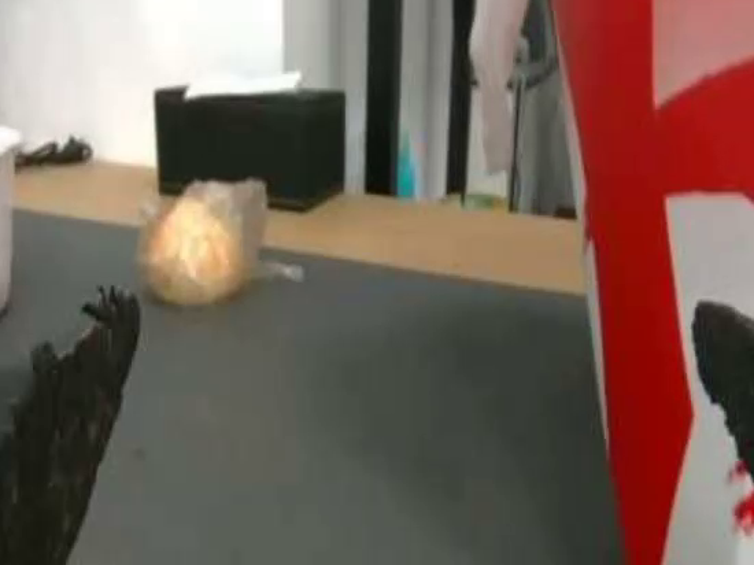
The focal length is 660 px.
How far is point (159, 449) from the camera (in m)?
0.363
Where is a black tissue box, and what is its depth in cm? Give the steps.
Pixel: (281, 137)
Edge pixels: (156, 146), (343, 151)
Apparent span = √((343 − 156)² + (151 − 146)²) = 187 px
Real span ≈ 22.5 cm
Depth = focal length × real span / apparent span = 660 × 22.5 / 187 = 79.4 cm
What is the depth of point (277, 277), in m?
0.579
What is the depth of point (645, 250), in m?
0.214
